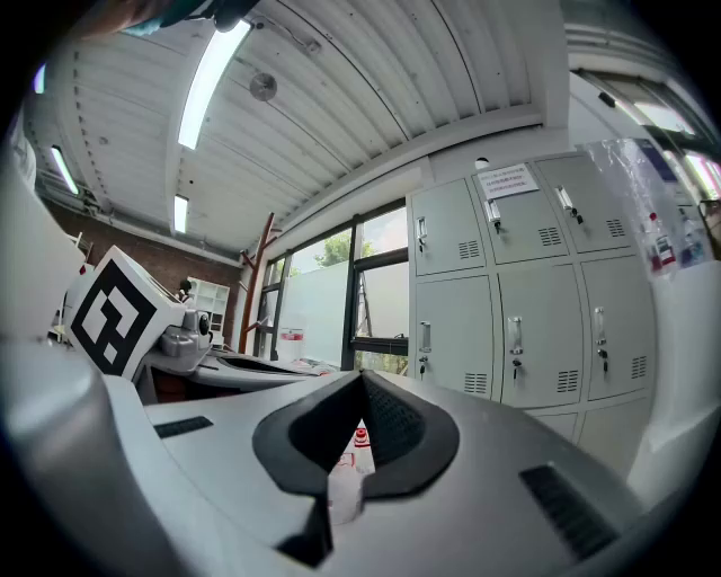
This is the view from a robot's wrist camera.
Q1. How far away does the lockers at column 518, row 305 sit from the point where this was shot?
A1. Close to 41 centimeters.

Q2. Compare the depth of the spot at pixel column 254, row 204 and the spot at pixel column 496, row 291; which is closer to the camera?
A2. The nearer one is the spot at pixel column 496, row 291.

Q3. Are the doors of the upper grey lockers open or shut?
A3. The upper locker doors are shut.

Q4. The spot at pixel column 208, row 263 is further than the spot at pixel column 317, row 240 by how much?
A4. By about 65 centimeters.

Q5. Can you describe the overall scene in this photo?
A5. A fisheye view shows an indoor room with a white ribbed ceiling, strip lights and dark-framed windows. Grey metal lockers stand on the right, and a cube with a black-and-white square marker is on the left. A silvery device with a black, pointed opening fills the foreground.

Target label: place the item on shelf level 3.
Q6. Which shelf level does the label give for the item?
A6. The label gives shelf level 3.

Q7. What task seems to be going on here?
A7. Unclear; perhaps handling something with a gripper.

